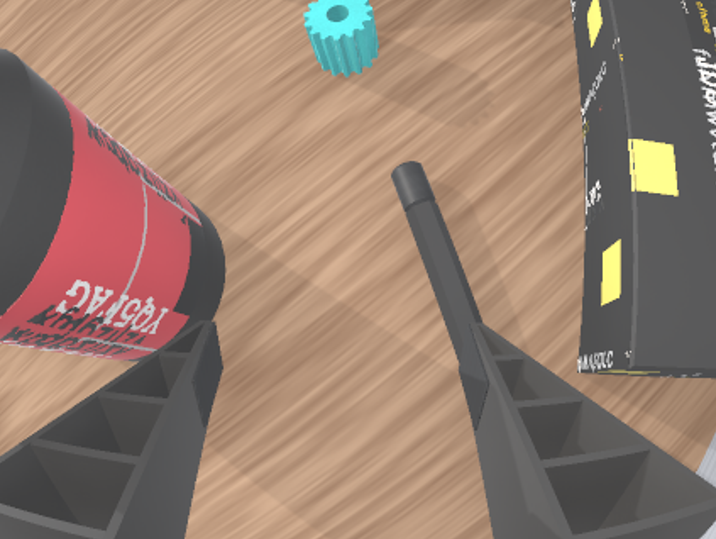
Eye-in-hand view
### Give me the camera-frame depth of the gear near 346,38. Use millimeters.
144 mm

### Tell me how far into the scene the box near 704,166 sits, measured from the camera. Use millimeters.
99 mm

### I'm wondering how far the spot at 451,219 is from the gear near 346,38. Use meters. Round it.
0.07 m

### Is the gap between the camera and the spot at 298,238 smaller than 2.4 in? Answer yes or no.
No

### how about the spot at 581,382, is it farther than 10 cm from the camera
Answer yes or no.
Yes

